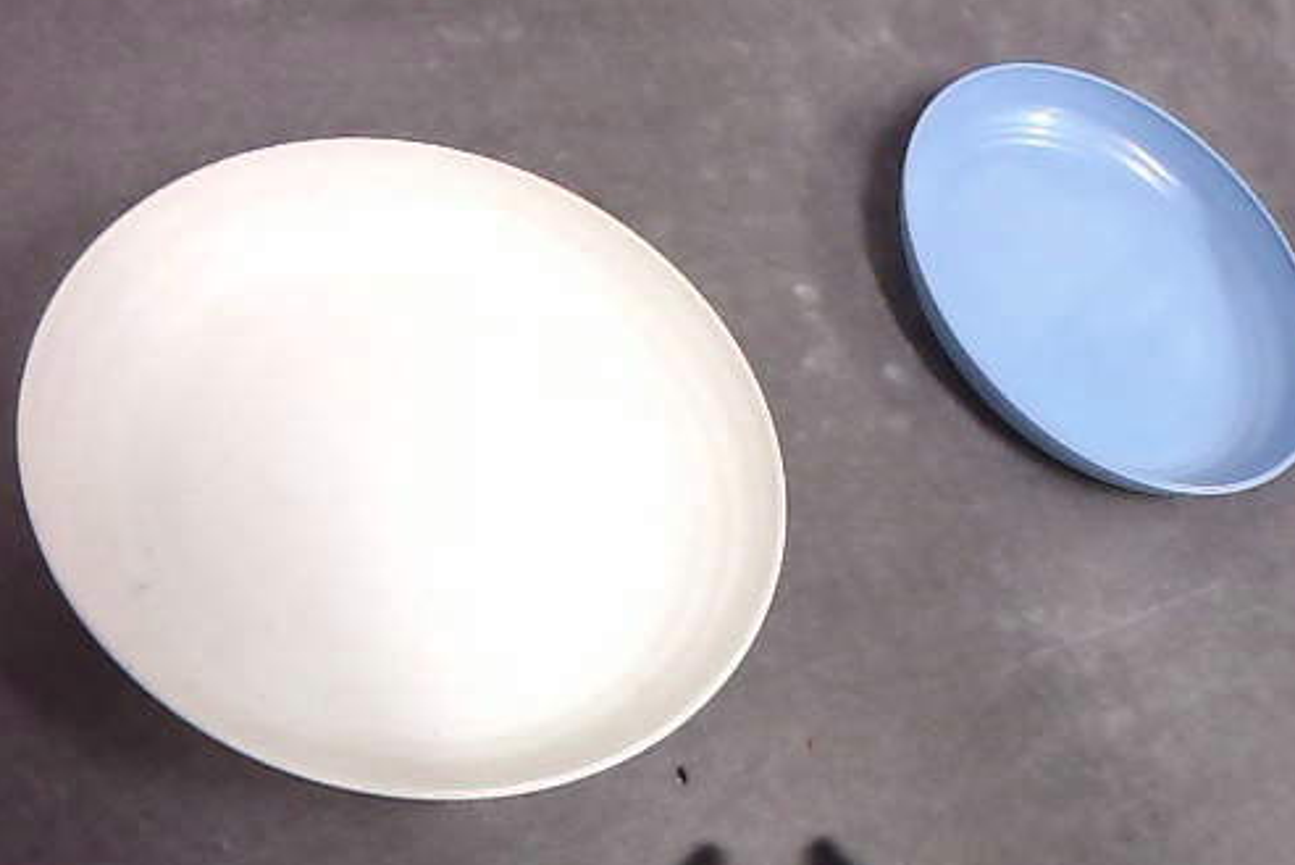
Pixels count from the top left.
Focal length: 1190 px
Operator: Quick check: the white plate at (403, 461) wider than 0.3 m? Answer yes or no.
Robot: No.
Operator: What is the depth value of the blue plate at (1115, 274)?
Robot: 0.500 m.
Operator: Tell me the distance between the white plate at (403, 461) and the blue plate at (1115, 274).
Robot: 0.309 m.
